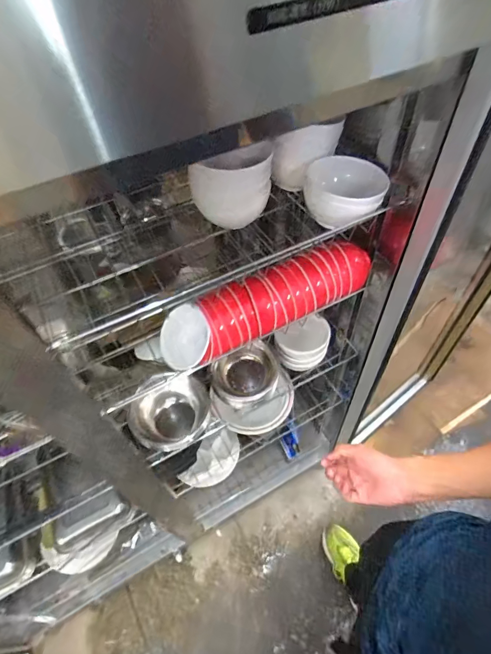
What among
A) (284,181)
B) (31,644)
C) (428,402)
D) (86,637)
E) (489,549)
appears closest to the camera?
(489,549)

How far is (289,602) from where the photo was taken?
1226mm

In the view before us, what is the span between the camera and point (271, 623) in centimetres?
119.7

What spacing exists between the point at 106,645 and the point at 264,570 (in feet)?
1.835

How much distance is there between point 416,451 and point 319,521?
1.514 feet

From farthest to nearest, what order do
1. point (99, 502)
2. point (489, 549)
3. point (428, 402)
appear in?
point (428, 402)
point (99, 502)
point (489, 549)

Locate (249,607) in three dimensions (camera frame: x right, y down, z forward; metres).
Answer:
(0.012, 0.927, 1.225)

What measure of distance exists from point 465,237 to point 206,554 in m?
1.724

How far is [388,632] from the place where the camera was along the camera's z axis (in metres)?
0.422

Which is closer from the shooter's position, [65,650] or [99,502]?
[99,502]

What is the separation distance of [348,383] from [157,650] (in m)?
1.047

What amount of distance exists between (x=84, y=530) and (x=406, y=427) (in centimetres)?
119.9

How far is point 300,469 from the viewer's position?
1306 millimetres

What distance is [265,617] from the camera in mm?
1207

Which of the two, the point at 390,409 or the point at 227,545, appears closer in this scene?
the point at 227,545

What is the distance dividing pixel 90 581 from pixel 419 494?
109.3 centimetres

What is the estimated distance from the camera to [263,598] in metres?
1.234

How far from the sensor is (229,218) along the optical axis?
576 millimetres

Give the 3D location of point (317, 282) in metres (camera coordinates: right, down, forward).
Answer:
(0.127, -0.078, 0.653)

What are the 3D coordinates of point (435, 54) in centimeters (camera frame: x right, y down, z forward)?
(17.6, -25.2, 34.3)

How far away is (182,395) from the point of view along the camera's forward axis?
0.828m

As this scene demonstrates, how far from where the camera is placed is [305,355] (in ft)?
2.669

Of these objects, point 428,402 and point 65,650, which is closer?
point 65,650
